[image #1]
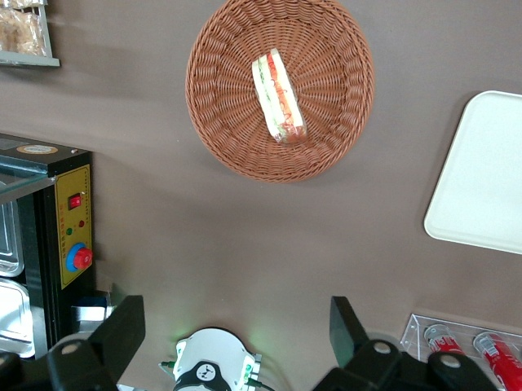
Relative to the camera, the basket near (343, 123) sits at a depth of 52.2 cm.
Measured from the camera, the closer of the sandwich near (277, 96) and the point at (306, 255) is the sandwich near (277, 96).
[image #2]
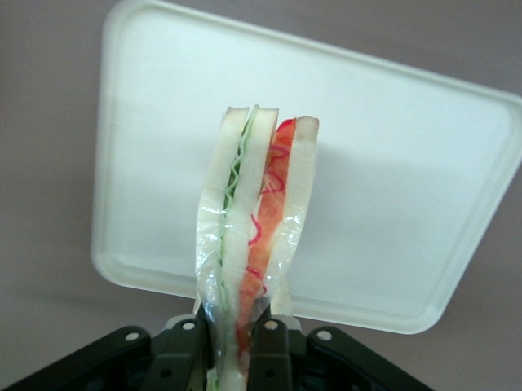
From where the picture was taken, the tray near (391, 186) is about 30.5 cm away.
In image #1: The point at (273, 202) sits 60.9 cm from the camera.
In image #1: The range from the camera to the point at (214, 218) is 63.5 cm.
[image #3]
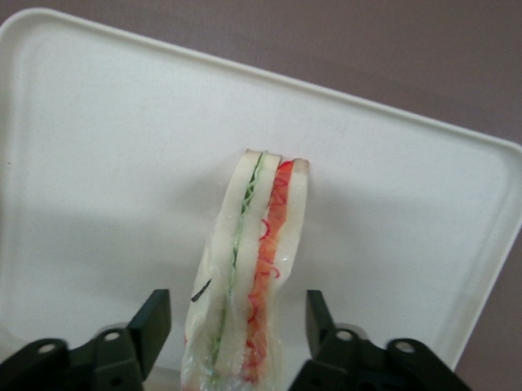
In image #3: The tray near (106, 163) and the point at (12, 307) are 14.1 cm apart.
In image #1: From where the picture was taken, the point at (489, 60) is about 48.8 cm away.
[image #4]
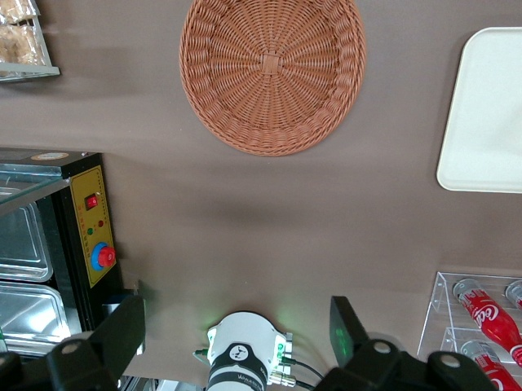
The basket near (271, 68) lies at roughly 54.0 cm from the camera.
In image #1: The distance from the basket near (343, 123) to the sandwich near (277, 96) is 13.3 cm.
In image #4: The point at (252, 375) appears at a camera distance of 59.3 cm.
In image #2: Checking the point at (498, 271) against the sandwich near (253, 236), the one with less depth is the sandwich near (253, 236).
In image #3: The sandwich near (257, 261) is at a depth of 17.9 cm.
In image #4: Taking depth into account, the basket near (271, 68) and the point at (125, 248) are 50.0 cm apart.
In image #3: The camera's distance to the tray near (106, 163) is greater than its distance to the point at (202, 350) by 4.5 cm.
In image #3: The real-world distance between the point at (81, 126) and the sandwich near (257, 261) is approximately 15.5 cm.
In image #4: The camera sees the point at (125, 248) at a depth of 71.5 cm.
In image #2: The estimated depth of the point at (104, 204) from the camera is 30.6 cm.
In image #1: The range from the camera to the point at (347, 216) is 60.0 cm.
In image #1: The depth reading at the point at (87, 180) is 61.5 cm.
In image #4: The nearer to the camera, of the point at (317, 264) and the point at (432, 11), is the point at (432, 11).
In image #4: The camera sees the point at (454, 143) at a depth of 55.3 cm.
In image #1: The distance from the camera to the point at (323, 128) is 54.3 cm.
